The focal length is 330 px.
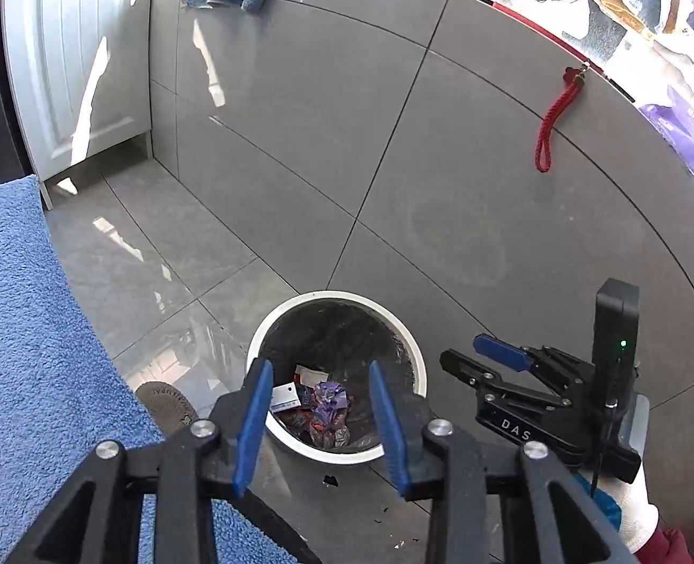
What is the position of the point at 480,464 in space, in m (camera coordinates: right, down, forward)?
(0.033, 0.043, 0.065)

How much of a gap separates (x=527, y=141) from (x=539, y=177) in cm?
4.3

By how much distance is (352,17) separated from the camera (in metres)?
0.33

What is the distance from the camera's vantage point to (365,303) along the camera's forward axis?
19.37 inches

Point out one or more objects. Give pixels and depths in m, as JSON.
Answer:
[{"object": "tiled floor", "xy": [150, 263], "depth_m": 0.713}]

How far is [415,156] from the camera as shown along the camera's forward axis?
1.341ft

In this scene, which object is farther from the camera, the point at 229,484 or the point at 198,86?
the point at 198,86

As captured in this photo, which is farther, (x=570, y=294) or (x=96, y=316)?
(x=96, y=316)

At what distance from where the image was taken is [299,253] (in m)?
0.70

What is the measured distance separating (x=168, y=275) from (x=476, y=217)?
0.68 metres

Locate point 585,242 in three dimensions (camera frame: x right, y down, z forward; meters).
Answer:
(0.288, -0.046, 0.314)

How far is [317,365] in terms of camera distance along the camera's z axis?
0.61m

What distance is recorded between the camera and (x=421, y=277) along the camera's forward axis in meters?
0.52

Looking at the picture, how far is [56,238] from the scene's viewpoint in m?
0.64

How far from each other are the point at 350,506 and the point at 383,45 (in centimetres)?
77.0

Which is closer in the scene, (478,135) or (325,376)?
(478,135)

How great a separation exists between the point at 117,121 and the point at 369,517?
3.959ft

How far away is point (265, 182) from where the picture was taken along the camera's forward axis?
2.084 feet
